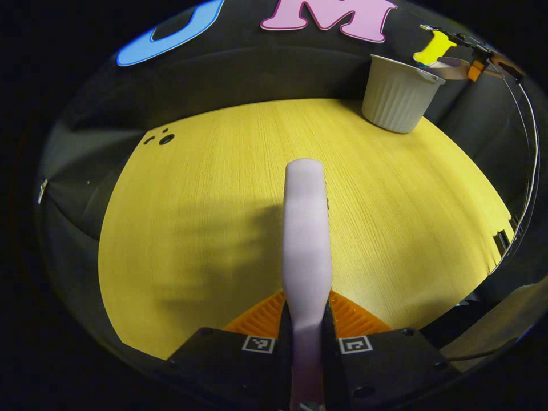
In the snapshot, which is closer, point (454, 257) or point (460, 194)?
point (454, 257)

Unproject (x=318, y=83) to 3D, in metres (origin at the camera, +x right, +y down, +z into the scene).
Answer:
(0.121, -0.446, 0.449)

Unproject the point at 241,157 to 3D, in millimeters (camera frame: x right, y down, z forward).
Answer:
(-68, -110, 358)

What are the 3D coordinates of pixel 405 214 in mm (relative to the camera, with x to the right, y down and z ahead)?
(225, 17, 257)

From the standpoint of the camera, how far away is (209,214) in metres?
0.286

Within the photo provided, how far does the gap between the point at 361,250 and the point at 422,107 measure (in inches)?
18.34

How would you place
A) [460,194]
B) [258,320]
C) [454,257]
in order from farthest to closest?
[460,194] > [454,257] > [258,320]

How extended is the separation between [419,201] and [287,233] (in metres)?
0.308

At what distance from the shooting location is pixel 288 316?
9.9cm

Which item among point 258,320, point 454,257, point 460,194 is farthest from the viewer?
point 460,194

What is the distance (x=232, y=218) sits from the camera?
0.912 feet

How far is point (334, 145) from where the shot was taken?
0.367m

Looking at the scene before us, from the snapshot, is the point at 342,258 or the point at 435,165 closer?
the point at 342,258

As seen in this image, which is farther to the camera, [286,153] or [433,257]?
[286,153]

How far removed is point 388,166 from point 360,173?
0.079m

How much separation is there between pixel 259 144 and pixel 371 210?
0.912 ft

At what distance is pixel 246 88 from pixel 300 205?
530mm

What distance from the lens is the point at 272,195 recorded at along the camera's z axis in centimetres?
29.8

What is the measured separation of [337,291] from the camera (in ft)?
0.670

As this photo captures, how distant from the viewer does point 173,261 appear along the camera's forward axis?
0.799 ft

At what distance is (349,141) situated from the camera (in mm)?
375

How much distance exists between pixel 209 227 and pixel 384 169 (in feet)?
1.158

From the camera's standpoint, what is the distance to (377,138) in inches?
15.07
